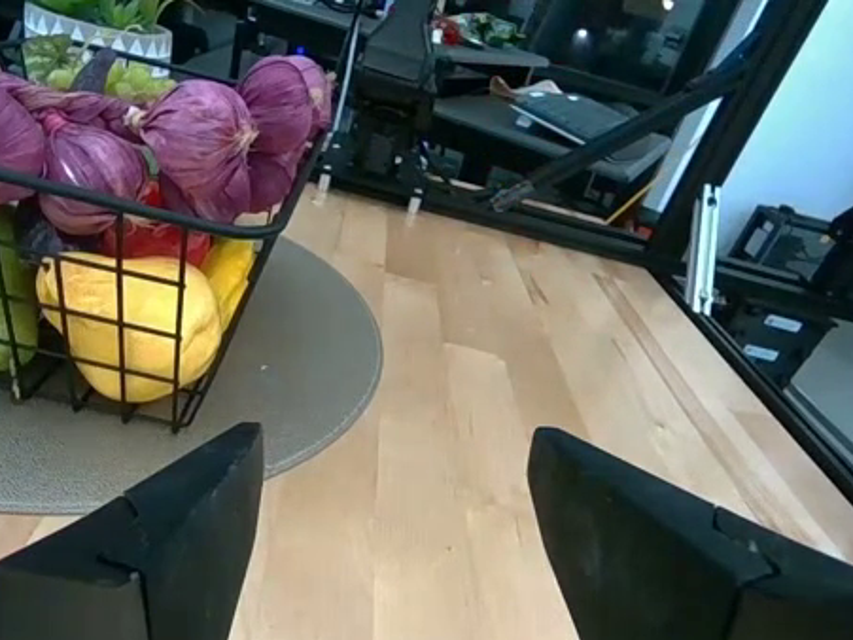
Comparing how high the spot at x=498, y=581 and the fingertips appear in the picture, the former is lower.
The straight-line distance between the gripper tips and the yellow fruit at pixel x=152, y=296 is 21.0 centimetres.
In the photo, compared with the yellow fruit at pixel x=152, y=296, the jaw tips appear lower.
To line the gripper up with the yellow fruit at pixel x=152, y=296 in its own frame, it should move 10.1 centimetres left and 2.1 centimetres down.
